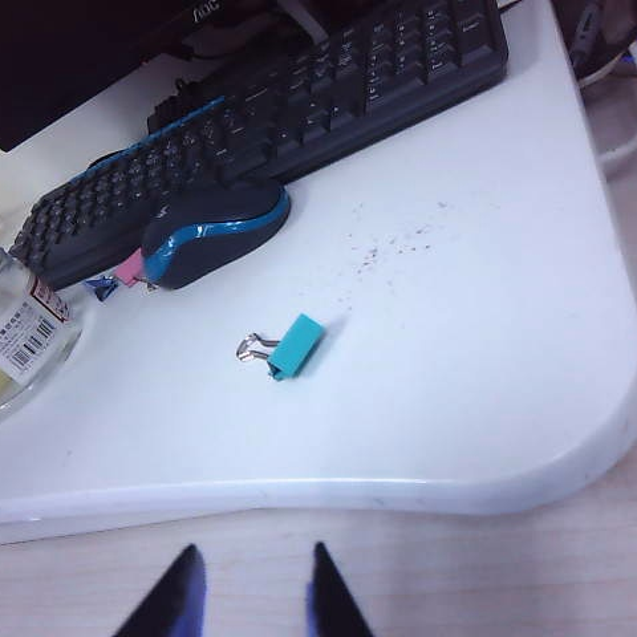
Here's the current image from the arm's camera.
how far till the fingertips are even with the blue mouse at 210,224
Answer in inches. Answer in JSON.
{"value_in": 9.9}
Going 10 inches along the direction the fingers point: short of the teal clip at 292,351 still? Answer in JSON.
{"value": false}
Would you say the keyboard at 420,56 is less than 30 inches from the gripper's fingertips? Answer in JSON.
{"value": true}
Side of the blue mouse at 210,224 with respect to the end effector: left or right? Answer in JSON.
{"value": "left"}
